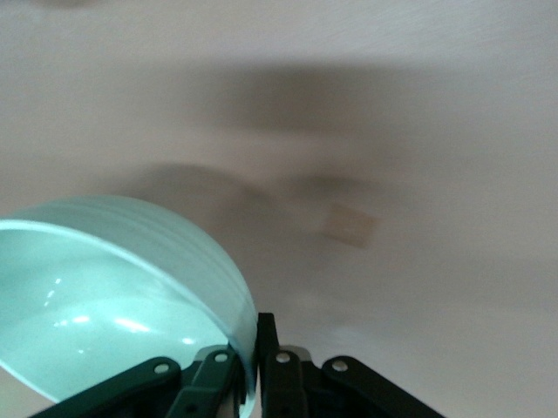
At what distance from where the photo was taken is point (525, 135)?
0.535 feet

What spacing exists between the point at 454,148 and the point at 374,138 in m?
0.041

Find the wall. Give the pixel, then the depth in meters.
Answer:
(247, 348), 0.126 meters

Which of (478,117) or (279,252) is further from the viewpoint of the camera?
(279,252)

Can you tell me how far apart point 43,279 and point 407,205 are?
19.0cm

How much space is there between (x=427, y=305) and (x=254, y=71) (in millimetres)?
175

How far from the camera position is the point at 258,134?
0.621ft

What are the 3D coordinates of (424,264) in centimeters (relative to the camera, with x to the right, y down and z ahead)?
(8.6, 3.3, 20.3)

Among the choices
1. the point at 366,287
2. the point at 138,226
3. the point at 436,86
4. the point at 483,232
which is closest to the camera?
the point at 138,226

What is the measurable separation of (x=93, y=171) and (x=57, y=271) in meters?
0.083

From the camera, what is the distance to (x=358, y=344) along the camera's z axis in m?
0.239

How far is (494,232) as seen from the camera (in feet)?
0.611

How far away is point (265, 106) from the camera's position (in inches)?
7.16

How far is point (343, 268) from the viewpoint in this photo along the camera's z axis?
0.215 metres

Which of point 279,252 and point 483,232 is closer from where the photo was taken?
point 483,232

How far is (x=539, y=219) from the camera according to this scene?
0.178 metres

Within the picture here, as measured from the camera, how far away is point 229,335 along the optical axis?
117 mm

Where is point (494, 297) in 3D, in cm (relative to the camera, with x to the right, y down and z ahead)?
(12.9, 5.3, 20.3)
